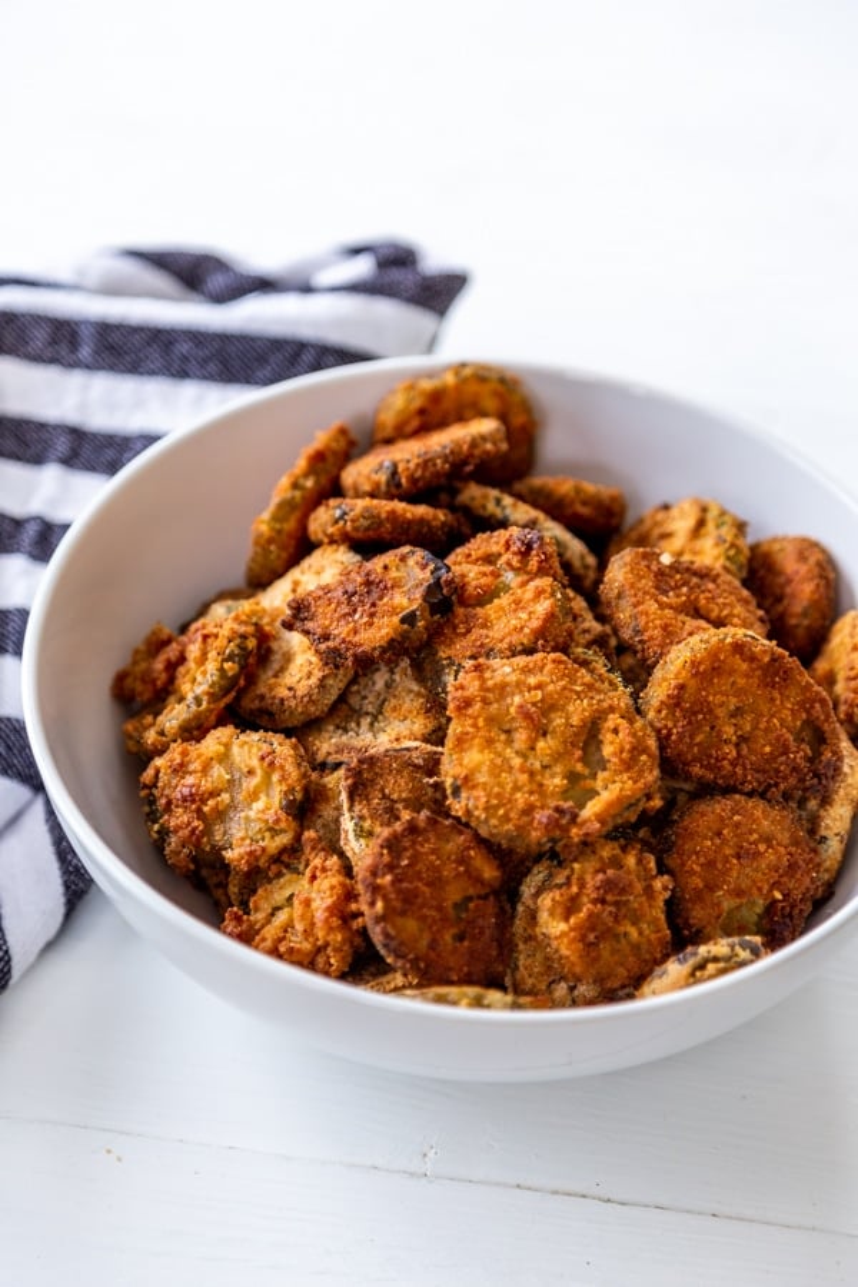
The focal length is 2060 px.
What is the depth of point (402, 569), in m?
0.42
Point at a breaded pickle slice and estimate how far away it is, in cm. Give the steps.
Location: (545, 751)
Edges: (448, 731), (657, 771)
Size in pixels = sqrt((657 - 448)^2 + (771 - 731)^2) = 213 px
Actual size ≈ 4.1 cm
Depth = focal length * actual size / size in pixels = 2060 * 4.1 / 213 = 39.7 cm
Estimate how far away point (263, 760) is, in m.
0.41
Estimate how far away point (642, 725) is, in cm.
40.5
